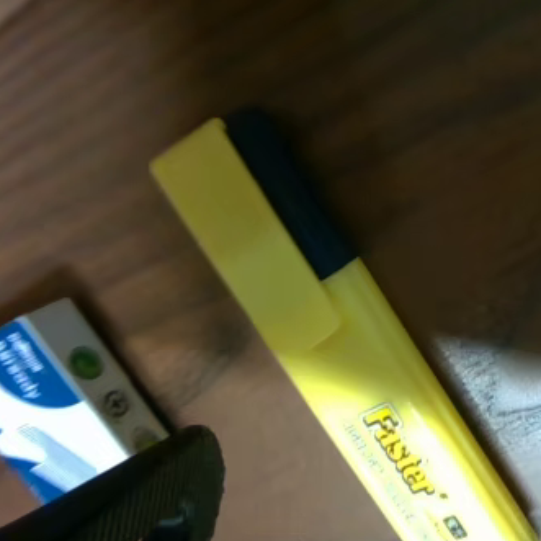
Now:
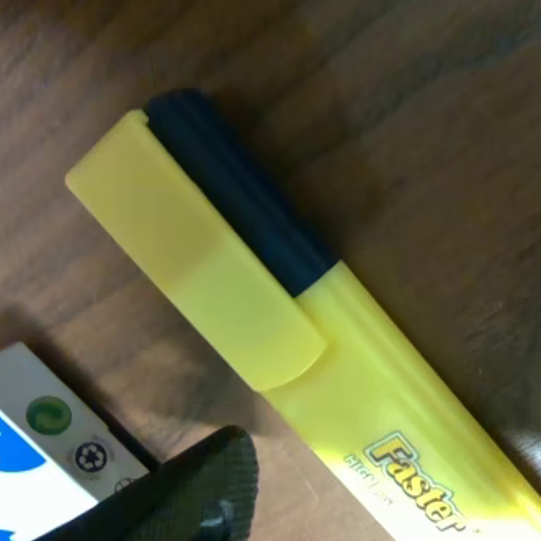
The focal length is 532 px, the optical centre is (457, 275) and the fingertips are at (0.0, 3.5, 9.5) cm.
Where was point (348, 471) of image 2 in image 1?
[343, 433]
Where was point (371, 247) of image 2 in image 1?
[382, 249]
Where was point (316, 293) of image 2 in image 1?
[337, 280]
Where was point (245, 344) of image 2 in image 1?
[277, 313]
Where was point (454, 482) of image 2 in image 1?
[429, 452]
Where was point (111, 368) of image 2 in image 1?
[143, 329]
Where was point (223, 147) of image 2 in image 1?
[279, 157]
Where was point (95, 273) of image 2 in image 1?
[145, 245]
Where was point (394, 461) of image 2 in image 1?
[382, 428]
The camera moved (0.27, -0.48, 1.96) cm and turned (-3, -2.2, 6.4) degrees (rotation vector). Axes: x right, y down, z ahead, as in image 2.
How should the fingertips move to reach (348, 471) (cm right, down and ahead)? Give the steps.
Same point in image 1: (343, 433)
Lens distortion: small
With the camera's turn undone = (343, 433) rotated by (3, 2.2, -6.4) degrees = (382, 412)
Parallax in y = 412 − 471 = -59 px
Pixels from centre = 412 − 275 = 137 px
Depth = (focal length × move down − pixels from centre × move ahead) / parallax = (532 × (-0.48) − 137 × 1.96) / (-59) = (-255.36 − 268.52) / (-59) = -523.88 / (-59) = 8.9 cm
Right of the camera = (x − centre x) × depth / focal length = (348 − 457) × 8.9 / 532 = -1.8 cm
Down from the camera = (y − centre y) × depth / focal length = (471 − 275) × 8.9 / 532 = 3.3 cm
Offset = (right, down, depth) − fingertips = (-1.8, 3.3, 8.9) − (0.0, 3.5, 9.5) = (-1.8, -0.2, -0.6) cm
Would closing now pinch that exact spot? yes
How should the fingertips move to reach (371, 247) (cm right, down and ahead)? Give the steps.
Same point in image 1: (382, 249)
Lens distortion: small
With the camera's turn undone = (382, 249) rotated by (3, 2.2, -6.4) degrees = (398, 229)
Parallax in x = 398 − 371 = 27 px
Pixels from centre = 398 − 457 = -59 px
Depth = (focal length × move right − pixels from centre × move ahead) / parallax = (532 × 0.27 − (-59) × 1.96) / 27 = (143.64 − (-115.64)) / 27 = 259.28 / 27 = 9.6 cm
Right of the camera = (x − centre x) × depth / focal length = (371 − 457) × 9.6 / 532 = -1.6 cm
Down from the camera = (y − centre y) × depth / focal length = (247 − 275) × 9.6 / 532 = -0.5 cm
Offset = (right, down, depth) − fingertips = (-1.6, -0.5, 9.6) − (0.0, 3.5, 9.5) = (-1.6, -4.0, 0.1) cm
Would closing now pinch that exact spot? no
